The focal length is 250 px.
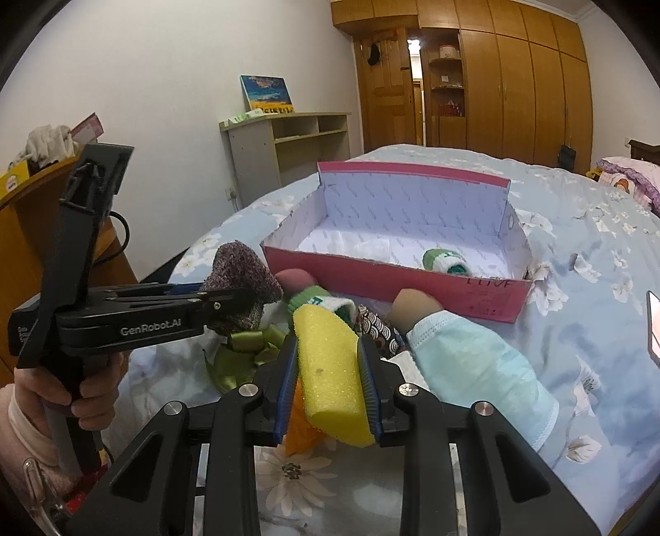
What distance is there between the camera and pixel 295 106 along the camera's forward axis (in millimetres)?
1889

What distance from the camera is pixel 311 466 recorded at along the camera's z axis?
0.126 m

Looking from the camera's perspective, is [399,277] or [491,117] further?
[491,117]

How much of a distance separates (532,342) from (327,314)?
0.183m

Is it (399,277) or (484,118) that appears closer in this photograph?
(399,277)

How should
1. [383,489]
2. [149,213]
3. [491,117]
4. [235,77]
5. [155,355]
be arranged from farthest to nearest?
[491,117]
[235,77]
[149,213]
[155,355]
[383,489]

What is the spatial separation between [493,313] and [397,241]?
0.158 m

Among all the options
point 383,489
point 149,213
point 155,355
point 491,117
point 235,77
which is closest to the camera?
point 383,489

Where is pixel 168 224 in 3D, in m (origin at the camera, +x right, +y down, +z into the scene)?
(-0.927, -0.296, 1.218)

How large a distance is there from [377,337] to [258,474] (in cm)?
12.8

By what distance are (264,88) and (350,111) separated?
1681mm

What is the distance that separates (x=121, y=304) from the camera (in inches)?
3.65

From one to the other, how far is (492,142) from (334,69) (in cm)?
199.7

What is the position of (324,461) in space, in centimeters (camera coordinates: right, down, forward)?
(-0.4, 11.7, 13.0)

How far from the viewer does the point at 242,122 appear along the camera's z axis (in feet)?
4.141

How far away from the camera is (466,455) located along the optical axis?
0.181ft

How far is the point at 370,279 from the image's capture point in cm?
23.2

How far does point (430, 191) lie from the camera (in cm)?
31.3

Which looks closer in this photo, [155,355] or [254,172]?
[155,355]

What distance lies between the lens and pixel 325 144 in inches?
86.51

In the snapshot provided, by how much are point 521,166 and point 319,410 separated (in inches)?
53.80

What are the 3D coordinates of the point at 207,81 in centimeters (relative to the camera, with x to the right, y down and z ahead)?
(-76.8, -122.2, 109.0)

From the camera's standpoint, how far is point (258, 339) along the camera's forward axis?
0.189m
